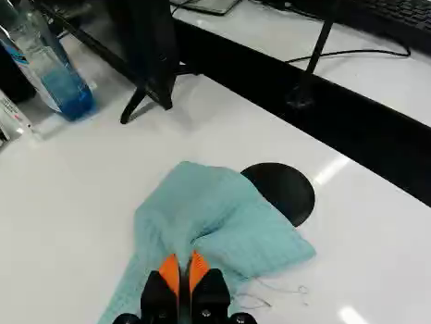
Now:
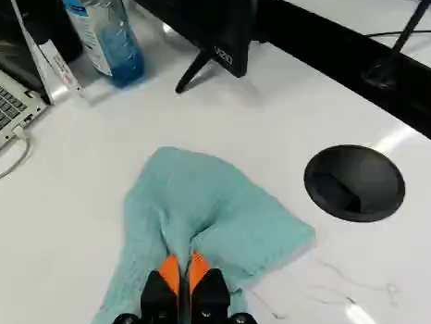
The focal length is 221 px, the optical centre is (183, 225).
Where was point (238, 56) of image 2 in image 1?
[162, 93]
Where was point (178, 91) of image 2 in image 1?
[122, 122]
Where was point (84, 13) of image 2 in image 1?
[25, 61]
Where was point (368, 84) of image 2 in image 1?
[289, 106]
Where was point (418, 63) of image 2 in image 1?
[330, 83]
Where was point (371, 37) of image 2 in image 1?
[289, 63]
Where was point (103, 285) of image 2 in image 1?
[49, 310]
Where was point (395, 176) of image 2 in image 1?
[307, 187]
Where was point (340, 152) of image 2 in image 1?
[261, 169]
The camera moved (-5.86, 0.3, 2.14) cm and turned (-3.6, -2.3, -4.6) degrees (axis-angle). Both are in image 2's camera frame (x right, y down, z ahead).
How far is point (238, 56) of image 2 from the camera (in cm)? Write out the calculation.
In image 1: (162, 93)
Lens distortion: small
With the camera's turn undone = (162, 93) rotated by (3.6, 2.3, 4.6) degrees = (182, 73)
Parallax in x = 182 - 238 = -56 px
Pixels from centre = 182 - 183 = -1 px
Depth = (focal length * move right - pixels from centre * move ahead) / parallax = (221 * (-5.86) - (-1) * 2.14) / (-56) = (-1295.06 - (-2.14)) / (-56) = -1292.92 / (-56) = 23.1 cm
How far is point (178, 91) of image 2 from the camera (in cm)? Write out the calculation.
In image 1: (122, 122)
Lens distortion: small
With the camera's turn undone = (122, 122) rotated by (3.6, 2.3, 4.6) degrees = (139, 101)
Parallax in x = 139 - 178 = -39 px
Pixels from centre = 139 - 183 = -44 px
Depth = (focal length * move right - pixels from centre * move ahead) / parallax = (221 * (-5.86) - (-44) * 2.14) / (-39) = (-1295.06 - (-94.16)) / (-39) = -1200.9 / (-39) = 30.8 cm
